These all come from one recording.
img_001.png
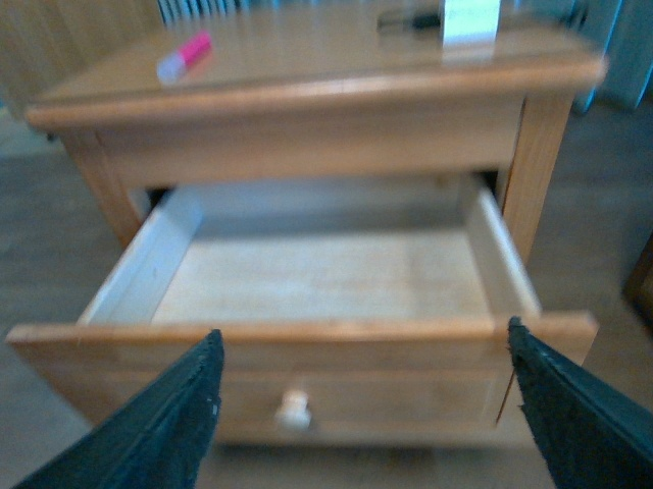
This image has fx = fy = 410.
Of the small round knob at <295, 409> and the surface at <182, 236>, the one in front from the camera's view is the small round knob at <295, 409>.
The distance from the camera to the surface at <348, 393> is 28.0 centimeters.
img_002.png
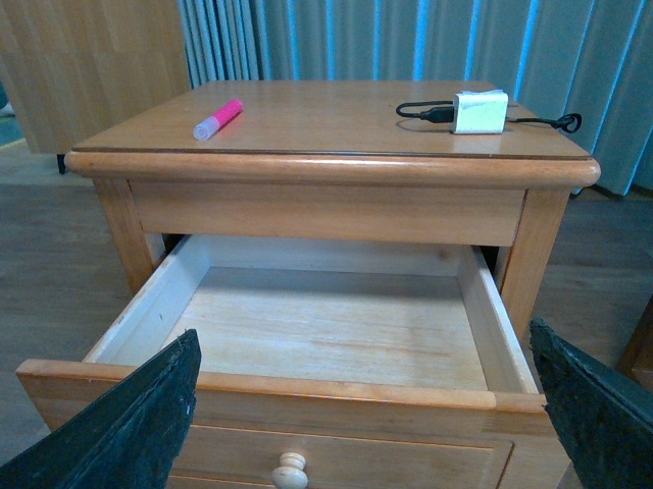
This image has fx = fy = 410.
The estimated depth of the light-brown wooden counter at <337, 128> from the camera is 43.1 centimeters.
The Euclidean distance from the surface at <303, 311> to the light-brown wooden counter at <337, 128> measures 21.2 centimeters.
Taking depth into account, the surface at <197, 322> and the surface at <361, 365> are 19.5 centimeters apart.
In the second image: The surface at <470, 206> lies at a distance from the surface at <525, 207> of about 5.1 centimeters.
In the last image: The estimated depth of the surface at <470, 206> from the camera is 37.7 centimeters.
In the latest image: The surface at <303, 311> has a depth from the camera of 48.2 centimeters.
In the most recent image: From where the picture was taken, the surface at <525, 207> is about 37.4 centimeters away.
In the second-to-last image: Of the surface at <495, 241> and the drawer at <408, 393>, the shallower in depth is the drawer at <408, 393>.
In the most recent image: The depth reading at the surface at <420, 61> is 130.1 centimeters.
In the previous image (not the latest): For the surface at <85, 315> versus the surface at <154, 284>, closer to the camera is the surface at <85, 315>.
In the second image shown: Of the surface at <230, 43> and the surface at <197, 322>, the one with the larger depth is the surface at <230, 43>.
